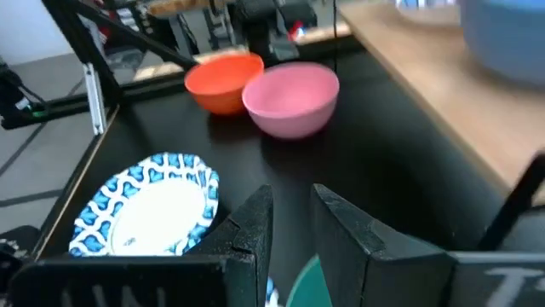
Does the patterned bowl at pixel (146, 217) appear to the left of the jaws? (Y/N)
Y
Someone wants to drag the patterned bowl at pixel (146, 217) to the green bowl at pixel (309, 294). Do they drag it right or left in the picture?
right
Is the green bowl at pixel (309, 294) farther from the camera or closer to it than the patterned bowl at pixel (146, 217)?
closer
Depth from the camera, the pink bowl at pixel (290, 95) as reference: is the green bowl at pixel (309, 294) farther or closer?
closer
